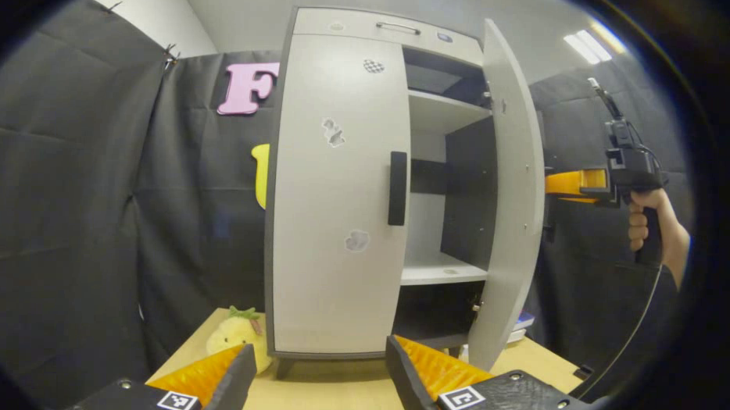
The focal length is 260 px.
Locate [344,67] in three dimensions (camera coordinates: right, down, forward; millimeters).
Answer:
(-30, -352, 486)

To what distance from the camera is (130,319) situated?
0.581 meters

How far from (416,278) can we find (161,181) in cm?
105.8

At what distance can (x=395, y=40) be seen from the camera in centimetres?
51.5

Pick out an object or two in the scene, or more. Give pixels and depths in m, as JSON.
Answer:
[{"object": "light grey shoe cabinet", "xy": [334, 193], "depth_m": 0.487}, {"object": "yellow plush toy", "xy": [237, 333], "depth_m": 0.521}, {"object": "black vertical handle", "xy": [397, 187], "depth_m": 0.467}]

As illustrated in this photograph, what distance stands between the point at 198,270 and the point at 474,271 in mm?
1052

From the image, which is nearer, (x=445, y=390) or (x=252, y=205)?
(x=445, y=390)

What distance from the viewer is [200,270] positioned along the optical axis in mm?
873

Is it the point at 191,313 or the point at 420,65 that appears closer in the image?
the point at 420,65

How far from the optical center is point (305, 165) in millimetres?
472

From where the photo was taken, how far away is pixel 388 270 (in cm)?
51.5

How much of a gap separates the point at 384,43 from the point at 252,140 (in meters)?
0.691

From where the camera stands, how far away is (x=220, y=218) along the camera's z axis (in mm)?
897

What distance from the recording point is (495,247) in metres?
0.547

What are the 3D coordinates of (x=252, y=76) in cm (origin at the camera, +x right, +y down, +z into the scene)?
(-48.5, -69.5, 93.8)

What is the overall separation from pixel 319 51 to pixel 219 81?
0.758 metres

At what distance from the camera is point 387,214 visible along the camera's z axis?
0.511 m
